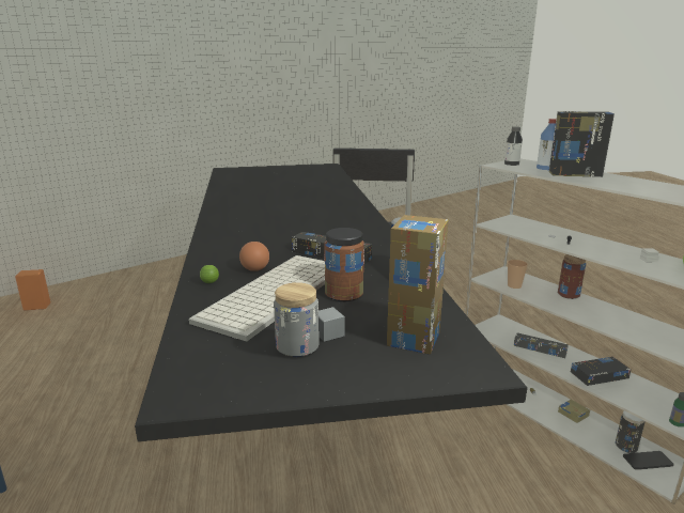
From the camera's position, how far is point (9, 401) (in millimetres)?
2076

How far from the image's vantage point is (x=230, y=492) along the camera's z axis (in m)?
1.653

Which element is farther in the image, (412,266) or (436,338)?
(436,338)

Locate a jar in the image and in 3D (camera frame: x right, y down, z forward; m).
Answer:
[344,264], at (0.005, 0.015, 0.988)

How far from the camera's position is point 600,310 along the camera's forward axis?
6.023 ft

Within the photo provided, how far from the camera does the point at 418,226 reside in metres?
0.803

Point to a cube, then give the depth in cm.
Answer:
[330,324], 87.2 cm

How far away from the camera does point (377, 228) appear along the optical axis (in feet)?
4.779

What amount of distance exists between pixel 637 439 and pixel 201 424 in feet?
5.500

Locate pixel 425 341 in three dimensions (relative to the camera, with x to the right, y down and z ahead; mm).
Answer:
(134, 136, 838)

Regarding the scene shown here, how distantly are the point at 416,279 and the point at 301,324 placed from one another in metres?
0.190

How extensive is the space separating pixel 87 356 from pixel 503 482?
1.867 meters

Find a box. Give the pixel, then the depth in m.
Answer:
[416,282], 0.809 m

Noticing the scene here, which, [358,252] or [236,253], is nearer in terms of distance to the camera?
[358,252]

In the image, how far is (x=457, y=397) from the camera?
2.463ft

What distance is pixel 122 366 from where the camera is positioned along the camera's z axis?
2320 mm

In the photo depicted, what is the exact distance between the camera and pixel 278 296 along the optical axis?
80.6 centimetres

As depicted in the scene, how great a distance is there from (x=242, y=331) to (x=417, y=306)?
29.9 cm

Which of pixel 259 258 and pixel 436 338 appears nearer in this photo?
pixel 436 338

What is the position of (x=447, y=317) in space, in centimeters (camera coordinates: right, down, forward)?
(19.3, 11.3, 96.1)

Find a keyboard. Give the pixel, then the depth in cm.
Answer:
[258,299], 99.1 cm
